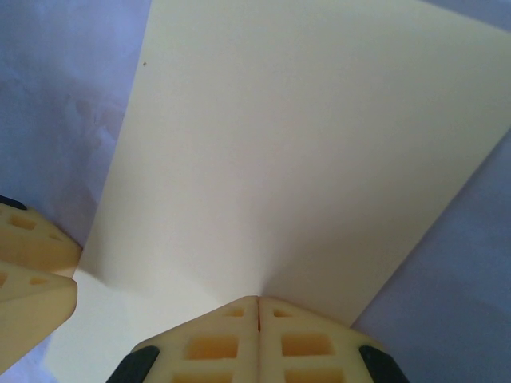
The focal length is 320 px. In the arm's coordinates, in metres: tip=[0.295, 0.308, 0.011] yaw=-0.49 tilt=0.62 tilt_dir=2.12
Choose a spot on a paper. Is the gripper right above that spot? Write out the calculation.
Paper: at (300, 136)
Going straight down, the gripper lands at: (261, 310)
Gap right in the picture ≈ 0.013 m
Gap up in the picture ≈ 0.051 m
Picture right, in the arm's axes = (cos(yaw), sin(yaw)) = (cos(-0.49), sin(-0.49)) = (0.882, -0.471)
Picture up, in the arm's axes = (-sin(yaw), cos(yaw)) = (0.471, 0.882)
Move = gap right × picture right + gap up × picture up = 0.013 × (0.882, -0.471) + 0.051 × (0.471, 0.882) = (0.035, 0.039) m
Target = tip + move = (0.295, 0.308) + (0.035, 0.039) = (0.330, 0.347) m
Length of the move = √(0.035² + 0.039²) = 0.052 m
Lined up (within 0.02 m)? 0.052 ≥ 0.02, so no
